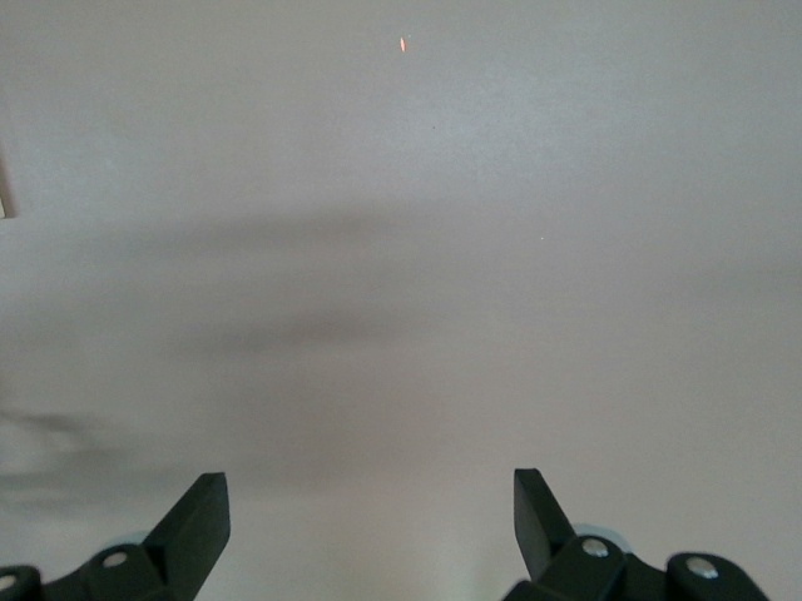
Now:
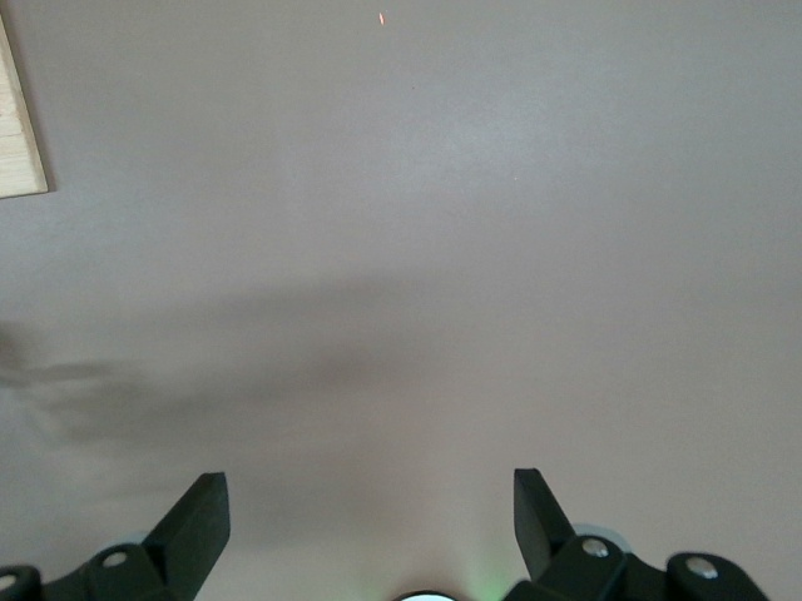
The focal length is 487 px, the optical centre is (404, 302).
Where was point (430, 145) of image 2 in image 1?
[446, 196]
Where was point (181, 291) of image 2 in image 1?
[155, 336]
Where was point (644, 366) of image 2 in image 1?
[661, 446]
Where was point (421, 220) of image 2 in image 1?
[430, 278]
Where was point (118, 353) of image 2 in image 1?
[83, 398]
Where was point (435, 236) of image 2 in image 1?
[444, 296]
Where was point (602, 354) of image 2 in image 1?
[617, 432]
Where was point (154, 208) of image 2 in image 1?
[127, 244]
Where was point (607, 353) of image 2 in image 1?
[622, 431]
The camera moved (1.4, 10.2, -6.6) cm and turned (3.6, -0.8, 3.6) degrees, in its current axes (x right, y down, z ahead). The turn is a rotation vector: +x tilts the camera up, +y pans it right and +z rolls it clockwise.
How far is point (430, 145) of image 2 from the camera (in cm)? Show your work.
In image 1: (446, 196)
Lens distortion: small
With the camera's turn undone = (446, 196) rotated by (-3.6, 0.8, -3.6) degrees = (447, 225)
Disparity in y = 225 − 145 = 80 px
Pixels from centre = 225 − 302 = -77 px
Depth = (focal length × move down − pixels from centre × move ahead) ÷ disparity = (487 × 10.2 − (-77) × (-6.6)) ÷ 80 = (4967.4 − 508.2) ÷ 80 = 4459.2 ÷ 80 = 55.7 cm
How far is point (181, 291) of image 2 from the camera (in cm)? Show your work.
In image 1: (155, 336)
Lens distortion: small
With the camera's turn undone = (155, 336) rotated by (-3.6, 0.8, -3.6) degrees = (165, 382)
Disparity in y = 382 − 291 = 91 px
Pixels from centre = 382 − 302 = 80 px
Depth = (focal length × move down − pixels from centre × move ahead) ÷ disparity = (487 × 10.2 − 80 × (-6.6)) ÷ 91 = (4967.4 − (-528)) ÷ 91 = 5495.4 ÷ 91 = 60.4 cm
